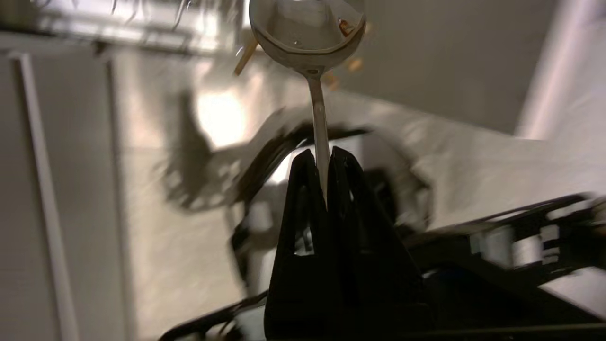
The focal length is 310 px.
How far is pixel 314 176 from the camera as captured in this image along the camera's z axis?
10.6 centimetres

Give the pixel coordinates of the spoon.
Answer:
(306, 29)
